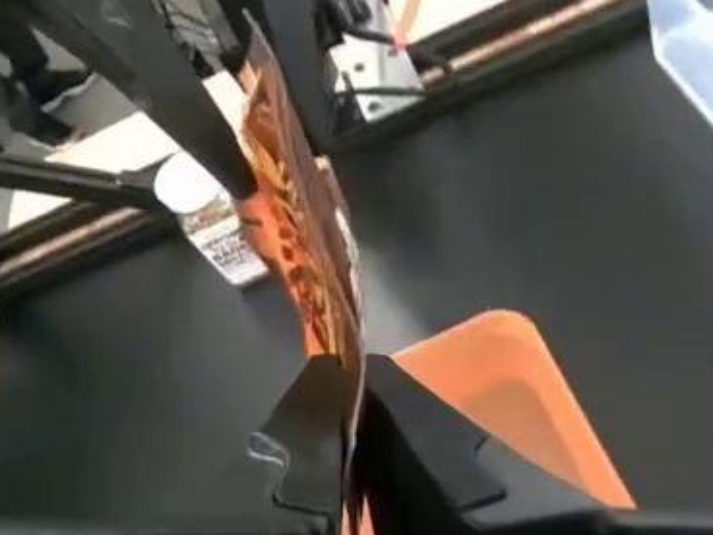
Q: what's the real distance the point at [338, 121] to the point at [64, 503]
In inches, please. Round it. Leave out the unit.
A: 14
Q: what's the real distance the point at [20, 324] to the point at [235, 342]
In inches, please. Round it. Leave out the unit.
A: 9
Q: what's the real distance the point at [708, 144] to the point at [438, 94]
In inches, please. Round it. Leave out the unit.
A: 7
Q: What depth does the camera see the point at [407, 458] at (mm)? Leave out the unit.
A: 73
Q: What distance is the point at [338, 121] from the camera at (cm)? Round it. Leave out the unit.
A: 51
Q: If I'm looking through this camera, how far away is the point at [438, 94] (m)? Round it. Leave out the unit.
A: 0.50
